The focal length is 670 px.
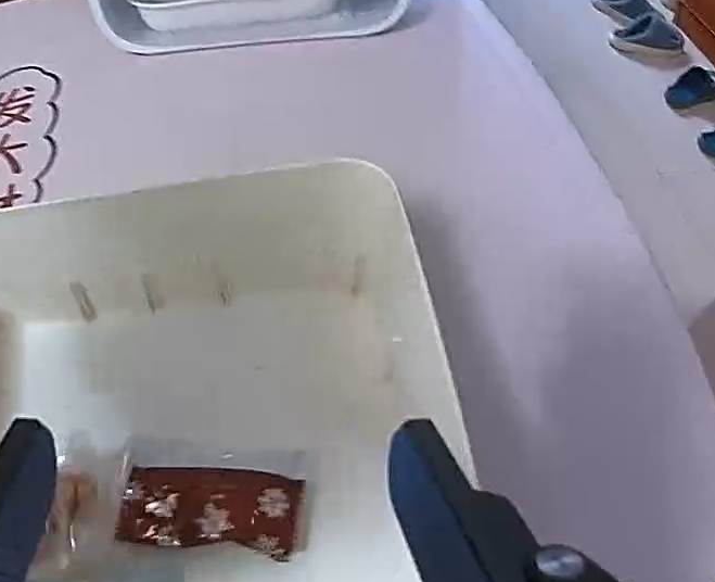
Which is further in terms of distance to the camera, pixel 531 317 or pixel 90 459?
pixel 531 317

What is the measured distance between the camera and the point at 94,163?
41.4 centimetres

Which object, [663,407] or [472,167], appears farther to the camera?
[472,167]

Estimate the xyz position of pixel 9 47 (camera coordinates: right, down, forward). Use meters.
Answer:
(-0.303, -0.219, 0.503)

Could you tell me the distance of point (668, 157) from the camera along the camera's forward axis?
4.992 feet

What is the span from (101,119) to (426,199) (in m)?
0.238

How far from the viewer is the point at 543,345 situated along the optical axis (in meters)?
0.343

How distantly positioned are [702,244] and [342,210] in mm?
1321

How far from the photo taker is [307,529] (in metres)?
0.281

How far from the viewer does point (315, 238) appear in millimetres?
323

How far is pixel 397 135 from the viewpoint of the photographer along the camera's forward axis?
434 millimetres

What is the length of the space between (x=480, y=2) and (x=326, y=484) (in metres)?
0.435

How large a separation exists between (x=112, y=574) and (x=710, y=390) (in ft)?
1.038

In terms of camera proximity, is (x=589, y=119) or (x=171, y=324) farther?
(x=589, y=119)

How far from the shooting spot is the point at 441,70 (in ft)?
1.568

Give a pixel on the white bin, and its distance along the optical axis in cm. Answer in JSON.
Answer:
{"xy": [392, 249], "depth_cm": 28.9}

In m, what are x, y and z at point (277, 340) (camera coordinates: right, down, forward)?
(-0.040, 0.025, 0.335)

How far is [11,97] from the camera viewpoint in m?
0.459
